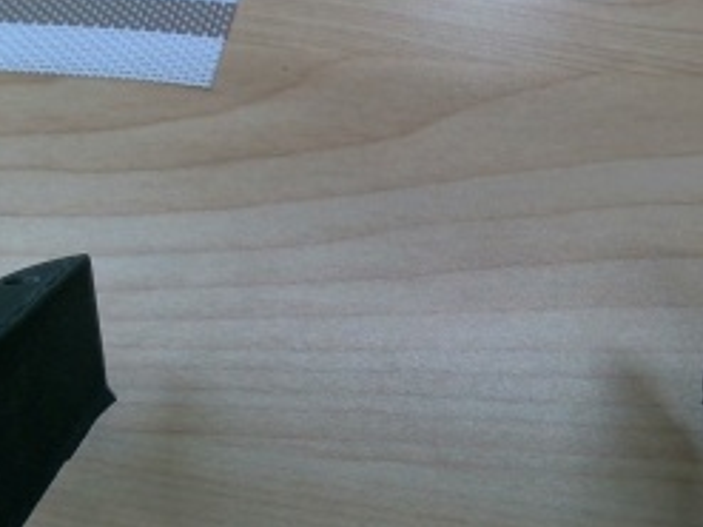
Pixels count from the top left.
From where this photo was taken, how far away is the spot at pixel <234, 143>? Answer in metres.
Roughly 0.130 m.

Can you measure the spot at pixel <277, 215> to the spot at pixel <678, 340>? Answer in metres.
I get 0.077 m.

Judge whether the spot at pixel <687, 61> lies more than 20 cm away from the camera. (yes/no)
No

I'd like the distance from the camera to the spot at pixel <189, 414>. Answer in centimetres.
About 10.7 cm.

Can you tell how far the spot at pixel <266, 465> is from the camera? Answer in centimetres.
The camera is 10.3 cm from the spot at pixel <266, 465>.

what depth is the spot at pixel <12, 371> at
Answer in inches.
2.6 in.

